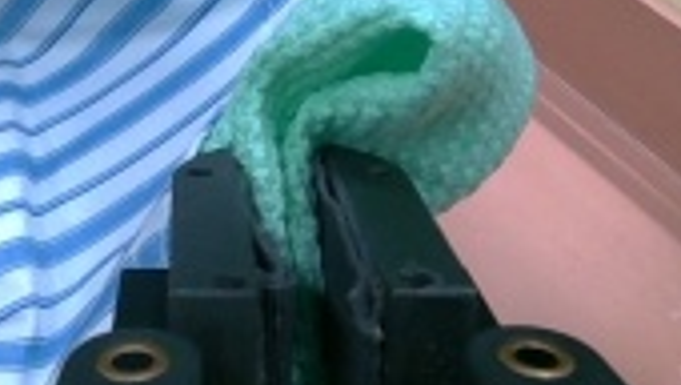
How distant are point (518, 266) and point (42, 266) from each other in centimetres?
20.9

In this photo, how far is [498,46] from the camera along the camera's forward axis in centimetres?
9.4

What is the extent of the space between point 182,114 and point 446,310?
2.28 inches

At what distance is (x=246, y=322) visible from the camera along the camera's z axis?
69 millimetres

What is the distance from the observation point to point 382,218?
0.082 m

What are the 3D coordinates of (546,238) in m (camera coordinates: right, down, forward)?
(0.066, 0.015, 0.300)

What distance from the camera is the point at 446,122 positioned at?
0.098 m

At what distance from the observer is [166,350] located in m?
0.064

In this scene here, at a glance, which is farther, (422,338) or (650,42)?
(650,42)

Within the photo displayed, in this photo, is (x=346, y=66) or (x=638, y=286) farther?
(x=638, y=286)

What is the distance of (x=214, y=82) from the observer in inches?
4.67

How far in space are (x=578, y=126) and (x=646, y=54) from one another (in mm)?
35

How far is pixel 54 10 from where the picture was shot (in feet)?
0.440

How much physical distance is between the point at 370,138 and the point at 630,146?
0.809 feet

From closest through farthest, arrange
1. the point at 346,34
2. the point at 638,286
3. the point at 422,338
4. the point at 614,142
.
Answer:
the point at 422,338 < the point at 346,34 < the point at 638,286 < the point at 614,142

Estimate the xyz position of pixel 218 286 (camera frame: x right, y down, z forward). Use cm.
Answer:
(-1.0, 0.8, 7.0)

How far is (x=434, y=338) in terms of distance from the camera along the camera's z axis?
72 mm

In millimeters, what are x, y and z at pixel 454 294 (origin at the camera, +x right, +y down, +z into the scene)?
(9, 8, 71)

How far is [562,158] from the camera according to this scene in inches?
12.56

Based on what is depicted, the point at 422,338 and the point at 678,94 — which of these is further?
the point at 678,94

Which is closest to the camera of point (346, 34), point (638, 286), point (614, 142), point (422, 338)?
point (422, 338)
